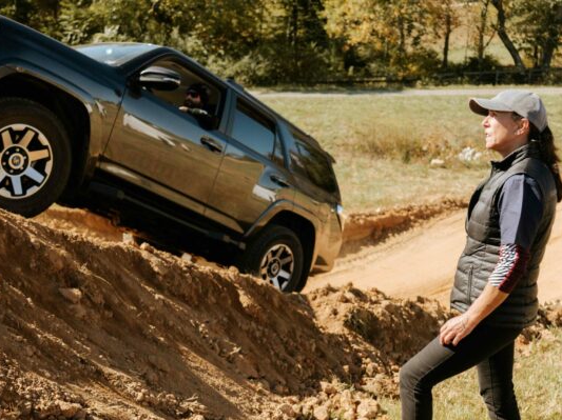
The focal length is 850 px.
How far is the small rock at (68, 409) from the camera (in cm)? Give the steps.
Edges: (58, 405), (83, 409)
Real size: about 11.7 cm
Size in the image = sqrt((83 - 58)^2 + (409 - 405)^2) = 25 px
Distance from the camera = focal length * real size / size in the image = 850 * 11.7 / 25 = 397.8 cm
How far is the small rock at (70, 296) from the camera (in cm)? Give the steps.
Edges: (60, 293), (82, 294)
Real size: about 13.5 cm
Size in the image = sqrt((82 - 60)^2 + (294 - 293)^2) = 22 px
Distance from the camera = focal length * real size / size in the image = 850 * 13.5 / 22 = 521.6 cm
